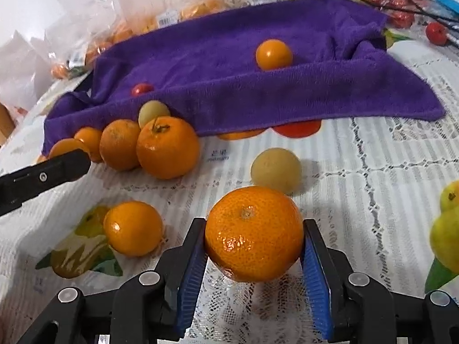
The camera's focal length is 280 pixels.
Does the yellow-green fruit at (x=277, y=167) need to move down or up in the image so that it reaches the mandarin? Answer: Down
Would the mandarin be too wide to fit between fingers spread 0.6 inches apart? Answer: Yes
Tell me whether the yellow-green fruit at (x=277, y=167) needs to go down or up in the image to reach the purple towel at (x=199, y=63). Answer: Up
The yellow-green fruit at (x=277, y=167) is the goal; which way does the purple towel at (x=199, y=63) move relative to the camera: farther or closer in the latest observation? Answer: Closer
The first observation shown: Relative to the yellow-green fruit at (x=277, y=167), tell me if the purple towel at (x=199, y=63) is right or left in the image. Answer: Left
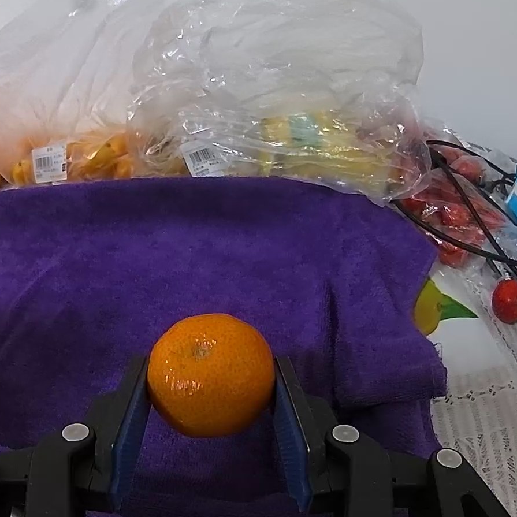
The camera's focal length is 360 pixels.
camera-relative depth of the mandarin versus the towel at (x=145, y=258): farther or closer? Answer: Closer
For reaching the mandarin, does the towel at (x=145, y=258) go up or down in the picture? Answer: Down
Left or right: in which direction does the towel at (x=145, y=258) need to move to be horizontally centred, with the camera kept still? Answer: Right
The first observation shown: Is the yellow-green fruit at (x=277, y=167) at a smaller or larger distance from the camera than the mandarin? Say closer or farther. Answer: Farther
